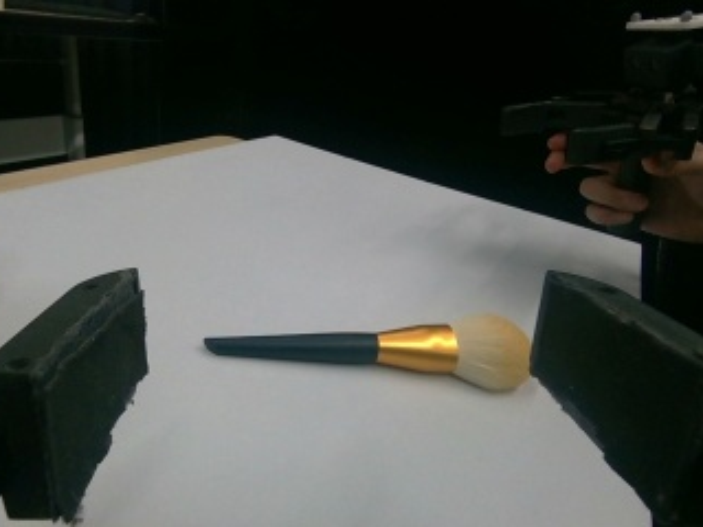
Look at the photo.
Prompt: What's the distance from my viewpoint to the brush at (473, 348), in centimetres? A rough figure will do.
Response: 27 centimetres

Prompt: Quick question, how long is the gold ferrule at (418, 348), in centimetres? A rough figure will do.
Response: 4 centimetres

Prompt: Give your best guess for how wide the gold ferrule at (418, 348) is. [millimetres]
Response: 25 millimetres

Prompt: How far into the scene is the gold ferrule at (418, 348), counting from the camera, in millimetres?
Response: 269 millimetres

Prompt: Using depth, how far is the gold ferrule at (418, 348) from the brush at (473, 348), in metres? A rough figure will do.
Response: 0.03 metres

